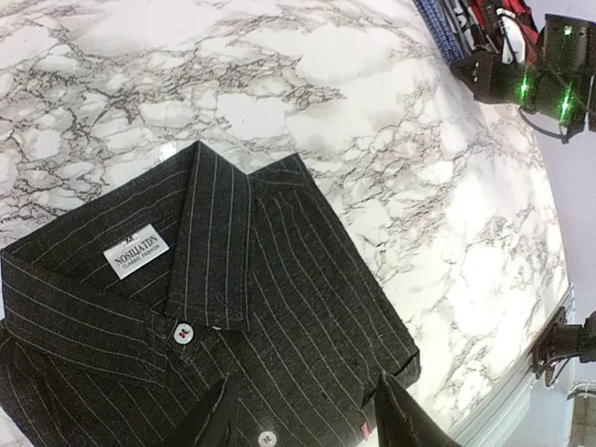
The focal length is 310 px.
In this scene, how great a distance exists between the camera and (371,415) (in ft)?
0.626

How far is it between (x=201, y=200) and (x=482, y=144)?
1.339 ft

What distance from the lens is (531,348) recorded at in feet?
1.322

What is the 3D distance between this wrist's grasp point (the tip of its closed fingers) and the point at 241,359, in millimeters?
85

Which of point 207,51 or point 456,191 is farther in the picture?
point 456,191

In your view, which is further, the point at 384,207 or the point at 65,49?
the point at 384,207

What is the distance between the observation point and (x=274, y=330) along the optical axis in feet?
0.593

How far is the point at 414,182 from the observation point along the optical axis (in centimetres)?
30.6

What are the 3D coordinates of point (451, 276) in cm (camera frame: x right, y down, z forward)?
(15.9, 5.0, 31.2)

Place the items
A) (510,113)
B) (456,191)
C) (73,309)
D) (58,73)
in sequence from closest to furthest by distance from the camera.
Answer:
(73,309)
(58,73)
(456,191)
(510,113)

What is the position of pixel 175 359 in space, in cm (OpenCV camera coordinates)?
(-7.2, 7.3, 15.5)

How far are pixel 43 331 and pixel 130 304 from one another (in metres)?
0.052

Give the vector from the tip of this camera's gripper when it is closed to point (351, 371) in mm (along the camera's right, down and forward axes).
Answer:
(30, 40, 98)

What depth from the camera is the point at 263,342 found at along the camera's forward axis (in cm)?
17.4

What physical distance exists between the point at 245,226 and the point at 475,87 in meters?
0.358

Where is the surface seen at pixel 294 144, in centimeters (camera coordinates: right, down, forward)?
(-0.7, -6.8, 24.5)

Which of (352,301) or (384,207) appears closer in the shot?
(352,301)

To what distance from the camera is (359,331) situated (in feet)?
0.666

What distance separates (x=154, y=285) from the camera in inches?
6.13

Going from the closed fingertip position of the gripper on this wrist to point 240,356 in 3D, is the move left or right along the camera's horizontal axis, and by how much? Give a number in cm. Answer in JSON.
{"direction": "left", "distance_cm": 3.7}

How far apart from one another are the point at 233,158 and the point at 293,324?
0.122 meters

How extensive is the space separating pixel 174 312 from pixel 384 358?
0.146 metres

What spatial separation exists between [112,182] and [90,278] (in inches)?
2.64

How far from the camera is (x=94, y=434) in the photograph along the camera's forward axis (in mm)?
112

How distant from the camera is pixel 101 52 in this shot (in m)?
0.179

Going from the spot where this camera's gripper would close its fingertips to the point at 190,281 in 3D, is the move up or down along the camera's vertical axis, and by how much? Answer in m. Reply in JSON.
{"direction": "up", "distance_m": 0.025}

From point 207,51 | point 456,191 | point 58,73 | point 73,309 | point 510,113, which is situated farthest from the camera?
point 510,113
